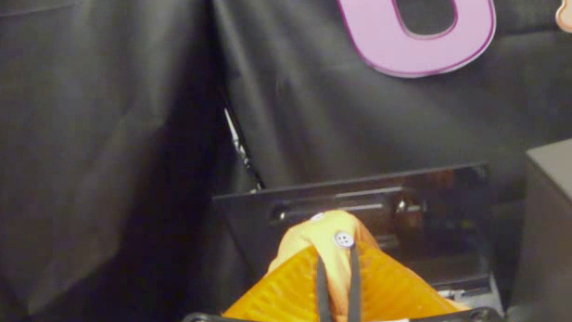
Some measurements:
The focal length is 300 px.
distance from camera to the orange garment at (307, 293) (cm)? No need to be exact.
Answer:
10 cm
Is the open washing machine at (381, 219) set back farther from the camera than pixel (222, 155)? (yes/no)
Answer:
No
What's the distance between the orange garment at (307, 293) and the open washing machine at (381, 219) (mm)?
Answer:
246 mm
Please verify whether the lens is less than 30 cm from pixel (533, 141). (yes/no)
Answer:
No
